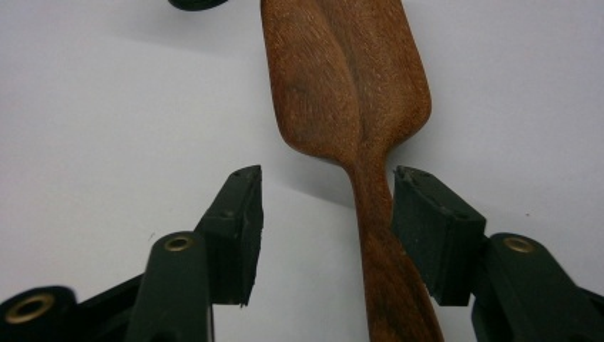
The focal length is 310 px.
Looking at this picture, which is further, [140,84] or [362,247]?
[140,84]

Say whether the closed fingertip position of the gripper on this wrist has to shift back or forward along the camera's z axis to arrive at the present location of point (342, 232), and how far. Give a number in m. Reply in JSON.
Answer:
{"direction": "forward", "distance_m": 0.054}

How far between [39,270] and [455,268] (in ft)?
0.760

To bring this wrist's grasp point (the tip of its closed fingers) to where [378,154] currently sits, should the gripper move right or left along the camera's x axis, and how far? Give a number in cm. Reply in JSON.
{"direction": "right", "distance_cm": 2.8}

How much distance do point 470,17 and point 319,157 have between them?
0.156 m

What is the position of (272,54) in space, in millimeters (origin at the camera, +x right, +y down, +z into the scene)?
(-16, -65, 175)

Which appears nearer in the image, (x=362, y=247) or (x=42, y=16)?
(x=362, y=247)

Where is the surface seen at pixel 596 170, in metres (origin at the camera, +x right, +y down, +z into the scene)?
(0.150, 0.000, 0.157)

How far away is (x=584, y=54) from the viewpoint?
185 millimetres

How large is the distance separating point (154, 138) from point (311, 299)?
0.497 ft

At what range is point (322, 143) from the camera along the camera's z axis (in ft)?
0.504

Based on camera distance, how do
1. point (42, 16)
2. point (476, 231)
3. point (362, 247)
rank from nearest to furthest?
point (476, 231) < point (362, 247) < point (42, 16)

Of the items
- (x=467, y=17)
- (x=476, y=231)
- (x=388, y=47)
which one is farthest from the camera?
(x=467, y=17)

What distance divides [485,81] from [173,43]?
23.5cm

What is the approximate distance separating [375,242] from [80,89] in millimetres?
263

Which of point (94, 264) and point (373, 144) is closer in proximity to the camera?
point (373, 144)

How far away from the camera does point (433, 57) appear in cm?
20.4

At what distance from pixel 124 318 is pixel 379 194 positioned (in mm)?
110

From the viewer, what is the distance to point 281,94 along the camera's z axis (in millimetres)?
166

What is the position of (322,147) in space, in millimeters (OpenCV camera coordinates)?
(11, -11, 154)

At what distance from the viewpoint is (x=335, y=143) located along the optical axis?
0.498 ft

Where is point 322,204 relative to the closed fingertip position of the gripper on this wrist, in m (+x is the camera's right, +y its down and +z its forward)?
(0.003, 0.013, 0.062)

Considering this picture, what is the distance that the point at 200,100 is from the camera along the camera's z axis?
0.735 ft

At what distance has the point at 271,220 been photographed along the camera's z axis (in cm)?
17.6

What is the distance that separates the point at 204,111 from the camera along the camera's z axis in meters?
0.219

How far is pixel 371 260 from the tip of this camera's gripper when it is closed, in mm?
45

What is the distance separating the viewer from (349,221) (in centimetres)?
16.8
